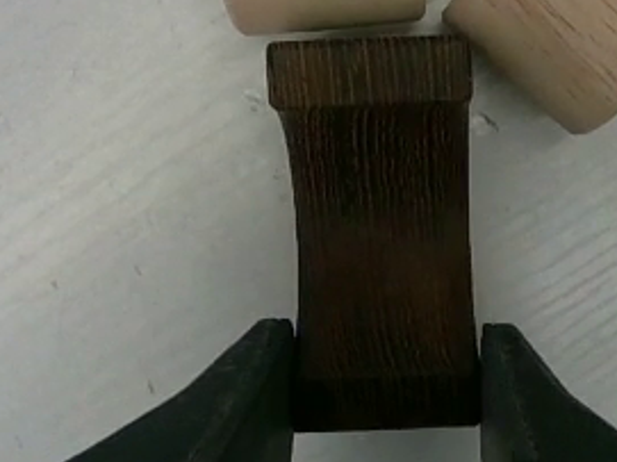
Question: The surface at (476, 39) — depth (cm)?
Answer: 14.1 centimetres

Question: depth of the dark brown block at (385, 235)
(in cm)
Answer: 14.0 centimetres

Question: What's the range from the camera to the surface at (265, 308) (cm)?
Answer: 16.6 centimetres

